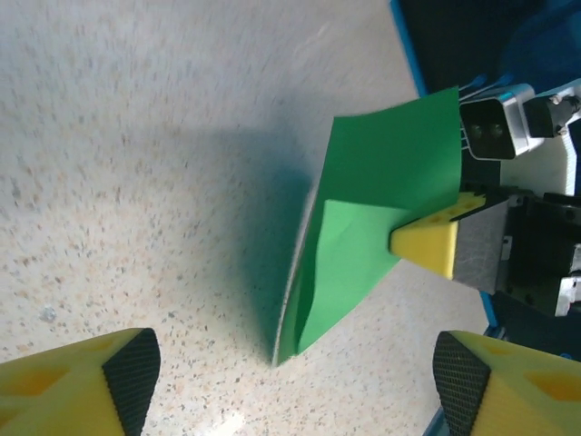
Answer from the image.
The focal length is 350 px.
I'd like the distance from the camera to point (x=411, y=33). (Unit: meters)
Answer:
0.729 meters
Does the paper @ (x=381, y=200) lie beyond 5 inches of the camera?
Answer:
yep
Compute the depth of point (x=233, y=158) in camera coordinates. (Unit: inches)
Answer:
12.4 inches
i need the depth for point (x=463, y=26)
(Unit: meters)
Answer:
0.665 meters
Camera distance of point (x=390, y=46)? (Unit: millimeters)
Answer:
626 millimeters
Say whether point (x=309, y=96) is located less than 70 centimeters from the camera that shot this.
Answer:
yep
